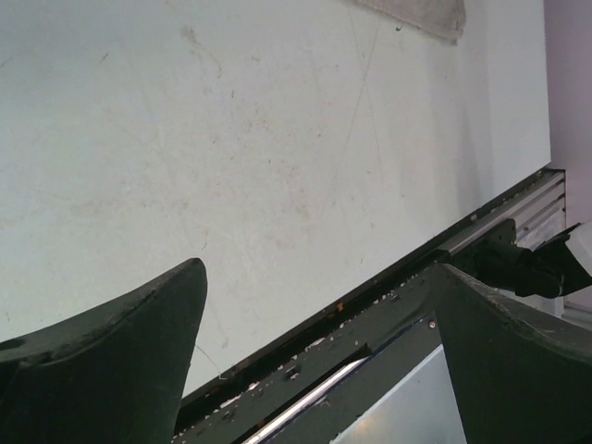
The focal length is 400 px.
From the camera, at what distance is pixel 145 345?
0.102m

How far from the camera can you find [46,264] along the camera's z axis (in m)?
0.264

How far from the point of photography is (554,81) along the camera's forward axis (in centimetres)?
67.5

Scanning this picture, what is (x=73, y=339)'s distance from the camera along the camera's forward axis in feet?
0.258

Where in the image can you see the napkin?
[425, 14]

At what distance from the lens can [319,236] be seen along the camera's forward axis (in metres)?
0.393

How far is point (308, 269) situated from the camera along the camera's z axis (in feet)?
1.277

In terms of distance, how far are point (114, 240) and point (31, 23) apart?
141 millimetres

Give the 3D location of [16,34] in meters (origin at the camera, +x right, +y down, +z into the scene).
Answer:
(-0.164, -0.110, 0.243)

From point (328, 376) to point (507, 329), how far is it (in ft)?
1.189

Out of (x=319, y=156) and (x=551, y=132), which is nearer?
(x=319, y=156)

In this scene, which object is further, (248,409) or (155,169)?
(248,409)

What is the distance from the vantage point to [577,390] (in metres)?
0.061

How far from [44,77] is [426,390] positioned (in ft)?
1.750

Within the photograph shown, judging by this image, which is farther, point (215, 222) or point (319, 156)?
point (319, 156)

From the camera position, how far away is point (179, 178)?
1.009ft

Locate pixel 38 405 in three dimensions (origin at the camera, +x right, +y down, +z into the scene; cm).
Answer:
(-4.0, 2.9, 6.4)

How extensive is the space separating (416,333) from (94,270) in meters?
0.377
